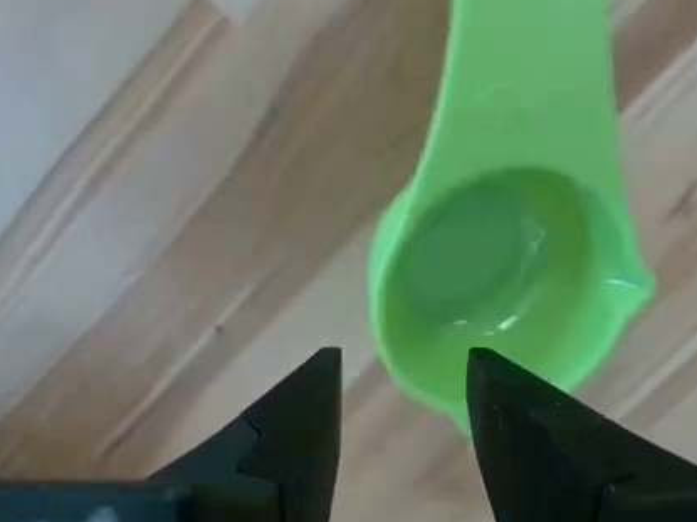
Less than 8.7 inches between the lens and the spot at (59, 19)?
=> Yes.
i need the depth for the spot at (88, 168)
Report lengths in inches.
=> ~5.3 inches.
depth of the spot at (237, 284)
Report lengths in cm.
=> ~15.0 centimetres.
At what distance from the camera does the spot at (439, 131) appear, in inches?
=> ~4.3 inches.
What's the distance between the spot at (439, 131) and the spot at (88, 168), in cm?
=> ~8.5 centimetres.
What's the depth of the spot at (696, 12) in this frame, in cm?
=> ~14.5 centimetres.
